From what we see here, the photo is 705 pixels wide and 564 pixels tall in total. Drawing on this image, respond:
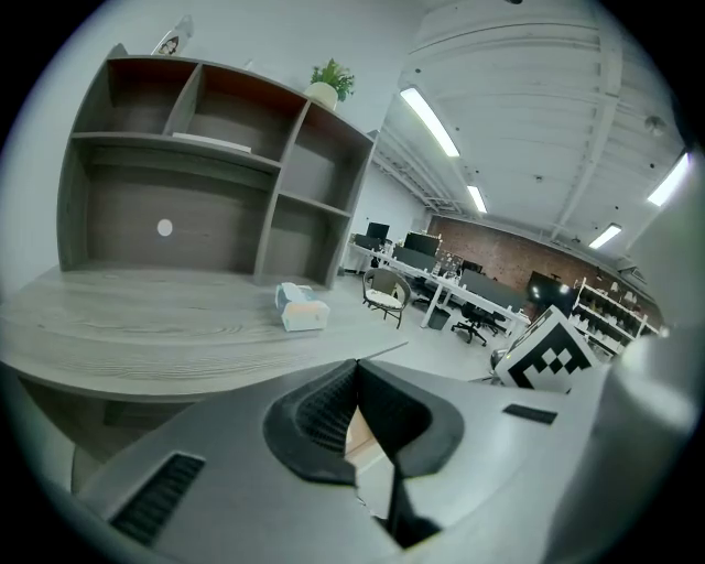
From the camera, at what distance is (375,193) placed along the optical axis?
351.6 cm

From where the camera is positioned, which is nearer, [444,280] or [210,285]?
[210,285]

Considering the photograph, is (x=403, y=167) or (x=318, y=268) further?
(x=403, y=167)

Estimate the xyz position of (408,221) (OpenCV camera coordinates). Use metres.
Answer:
(1.587, -1.675, 4.443)

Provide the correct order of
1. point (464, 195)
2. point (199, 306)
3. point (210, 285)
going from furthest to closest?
point (464, 195)
point (210, 285)
point (199, 306)

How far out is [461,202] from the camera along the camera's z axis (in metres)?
3.52

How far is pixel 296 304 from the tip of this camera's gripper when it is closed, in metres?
0.22

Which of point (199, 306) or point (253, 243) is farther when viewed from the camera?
point (253, 243)

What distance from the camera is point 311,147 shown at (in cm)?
45.8

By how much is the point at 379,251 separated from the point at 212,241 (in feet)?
9.09

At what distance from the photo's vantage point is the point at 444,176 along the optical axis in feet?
9.47

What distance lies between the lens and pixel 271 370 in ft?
0.67

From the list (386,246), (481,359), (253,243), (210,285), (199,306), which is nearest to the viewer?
(199,306)

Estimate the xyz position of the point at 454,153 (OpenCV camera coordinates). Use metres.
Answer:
(1.305, -1.628, 1.617)

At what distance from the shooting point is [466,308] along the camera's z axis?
234.2cm

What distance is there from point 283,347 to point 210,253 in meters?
0.40

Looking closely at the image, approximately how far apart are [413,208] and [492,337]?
3792 mm

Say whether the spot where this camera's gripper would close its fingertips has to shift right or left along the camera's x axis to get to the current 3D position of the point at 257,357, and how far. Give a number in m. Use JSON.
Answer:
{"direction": "left", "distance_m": 0.150}

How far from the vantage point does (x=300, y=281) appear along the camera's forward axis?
57.9 cm

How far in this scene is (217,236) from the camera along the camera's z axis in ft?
1.35

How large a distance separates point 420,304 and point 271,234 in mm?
3305

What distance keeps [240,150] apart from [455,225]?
5.29m

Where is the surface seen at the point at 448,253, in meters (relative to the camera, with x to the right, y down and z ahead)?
(1.383, -0.386, 2.170)

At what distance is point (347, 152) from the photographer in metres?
0.53

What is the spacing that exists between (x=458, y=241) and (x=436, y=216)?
1.09 meters

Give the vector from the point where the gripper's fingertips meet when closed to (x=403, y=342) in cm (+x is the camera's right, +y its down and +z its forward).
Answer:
(12.1, 10.1, 28.4)

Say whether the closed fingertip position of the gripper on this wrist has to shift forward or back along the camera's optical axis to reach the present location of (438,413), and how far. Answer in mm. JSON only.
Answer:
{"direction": "back", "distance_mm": 62}
